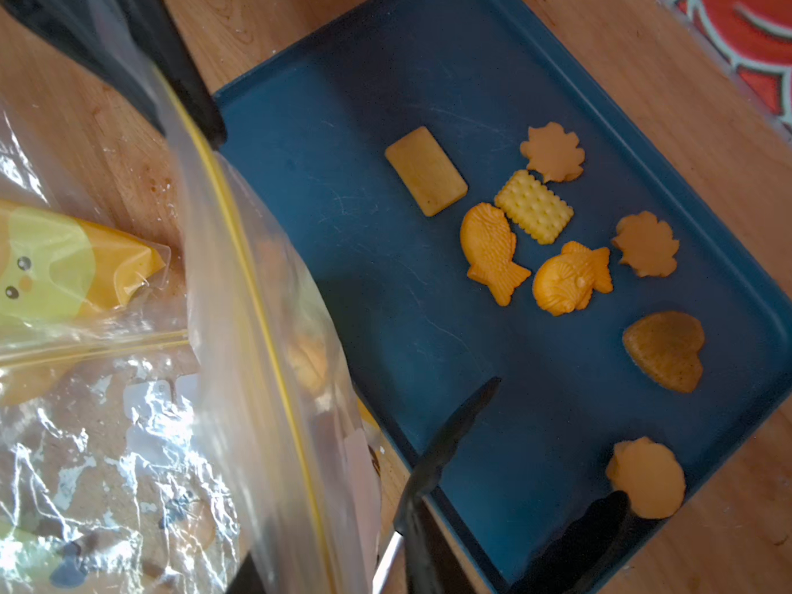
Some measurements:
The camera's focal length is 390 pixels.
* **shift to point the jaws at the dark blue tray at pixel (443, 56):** 7.1 cm to the right, 11.4 cm up
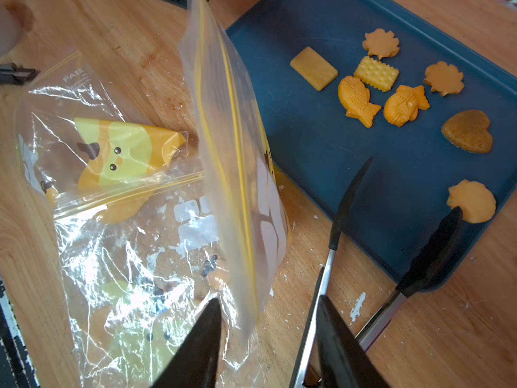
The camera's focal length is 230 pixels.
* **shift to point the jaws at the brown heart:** 21.6 cm to the right, 1.6 cm up
